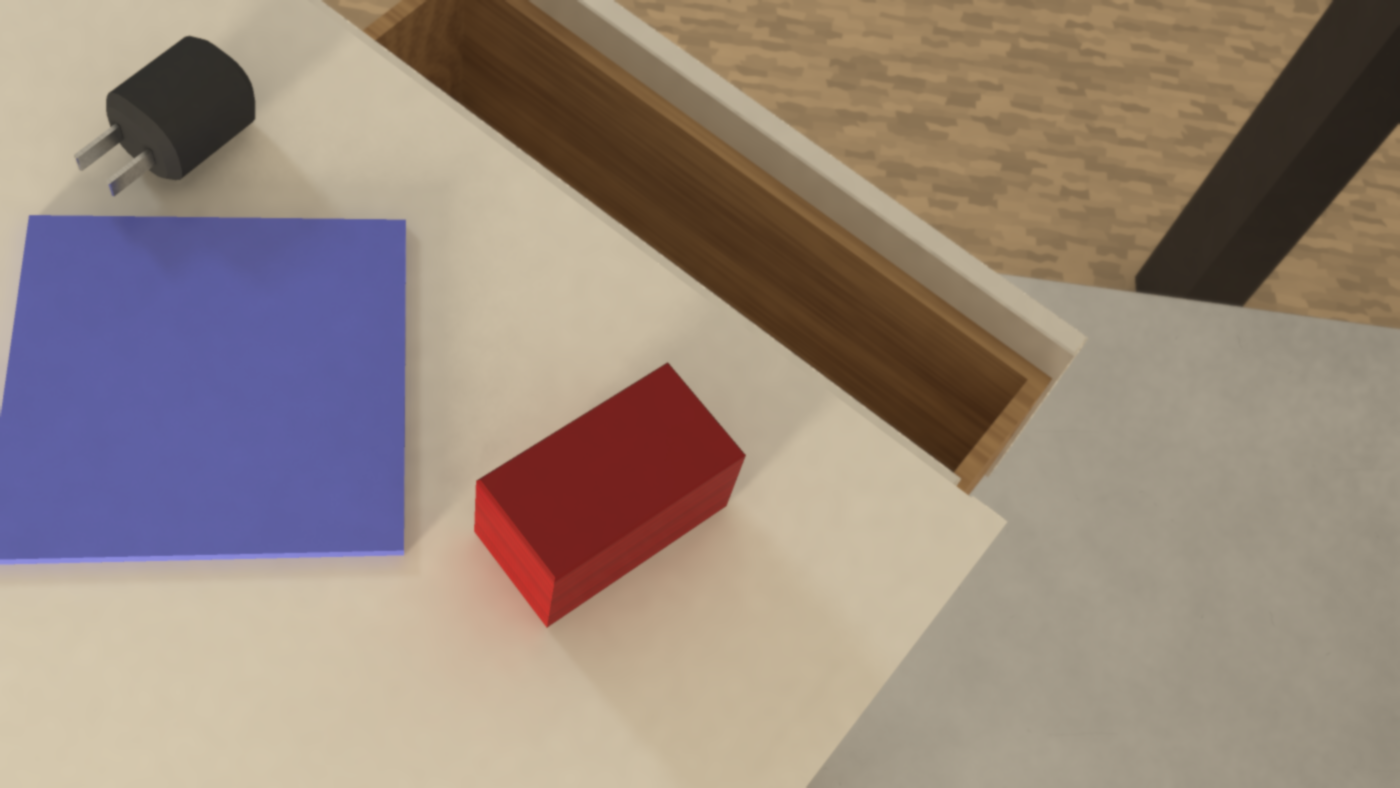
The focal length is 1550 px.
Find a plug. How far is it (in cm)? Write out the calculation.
Location: (174, 113)
Edge pixels: (128, 78), (197, 165)
Apparent size = √((197 − 128)² + (165 − 78)²) = 111 px
Real size ≈ 3.0 cm
Distance = focal length × real size / apparent size = 1550 × 3.0 / 111 = 41.9 cm
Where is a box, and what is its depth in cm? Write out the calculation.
Location: (606, 492)
Edge pixels: (498, 563), (713, 417)
Apparent size = √((713 − 498)² + (563 − 417)²) = 260 px
Real size ≈ 6.7 cm
Distance = focal length × real size / apparent size = 1550 × 6.7 / 260 = 39.9 cm
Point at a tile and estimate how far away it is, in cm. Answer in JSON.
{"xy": [205, 390], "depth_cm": 42.1}
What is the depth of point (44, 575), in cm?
39.4
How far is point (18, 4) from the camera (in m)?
0.48
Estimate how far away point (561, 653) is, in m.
0.40
